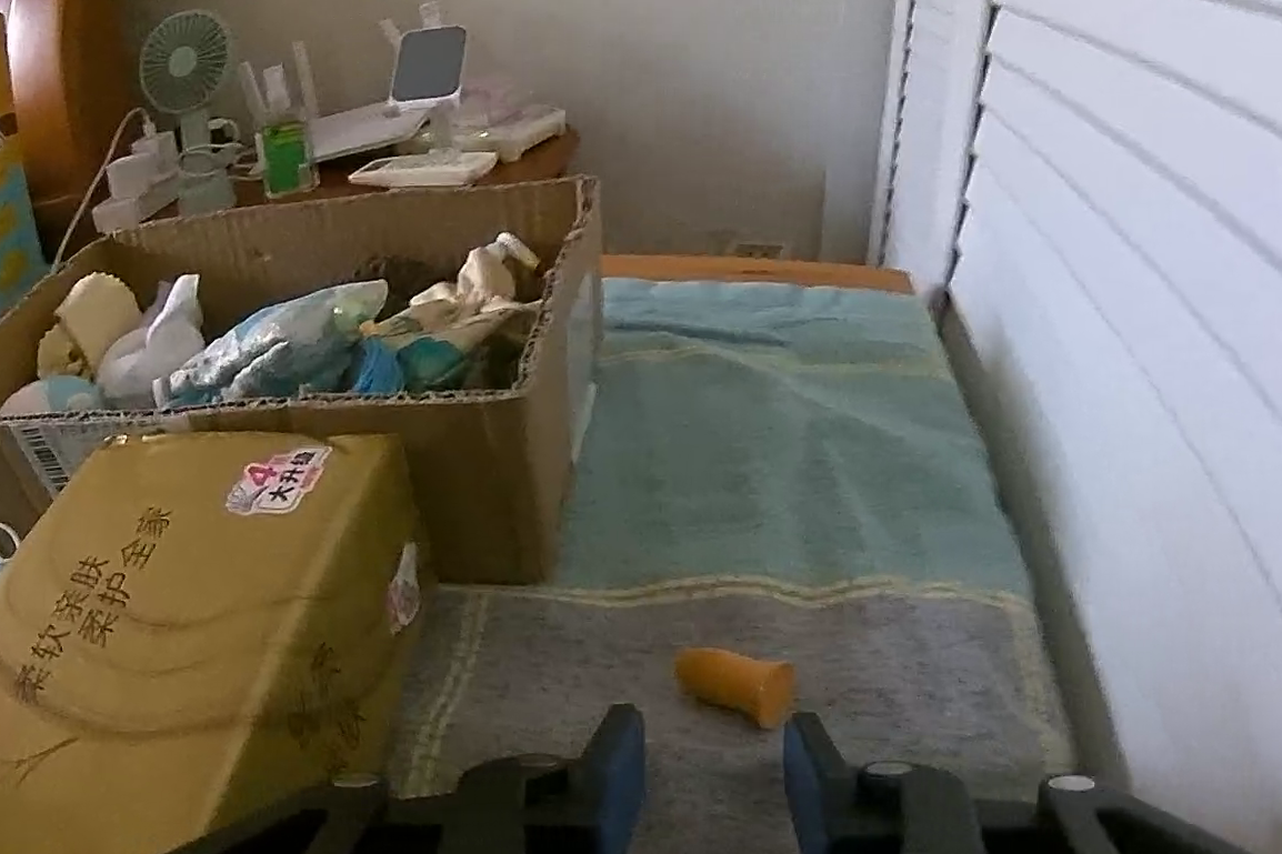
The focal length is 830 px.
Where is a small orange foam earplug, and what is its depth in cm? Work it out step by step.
Pixel: (728, 680)
Endpoints: (677, 675), (793, 699)
Span in pixels = √((793 − 677)² + (699 − 675)²) = 118 px
Real span ≈ 2.7 cm
Distance = focal length × real span ÷ span in pixels = 830 × 2.7 ÷ 118 = 19.0 cm
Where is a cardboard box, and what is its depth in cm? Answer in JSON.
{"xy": [487, 454], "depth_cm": 18.9}
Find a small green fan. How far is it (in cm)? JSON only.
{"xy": [184, 59], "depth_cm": 55.6}
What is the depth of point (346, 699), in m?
0.155
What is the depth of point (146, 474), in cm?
16.4
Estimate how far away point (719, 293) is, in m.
0.350
